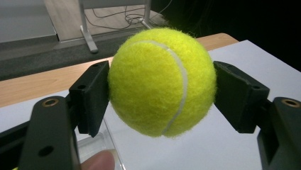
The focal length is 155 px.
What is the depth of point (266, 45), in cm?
114.3
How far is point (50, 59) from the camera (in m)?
1.38
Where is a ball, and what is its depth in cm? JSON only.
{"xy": [161, 83], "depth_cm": 8.1}
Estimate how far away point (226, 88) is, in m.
0.09
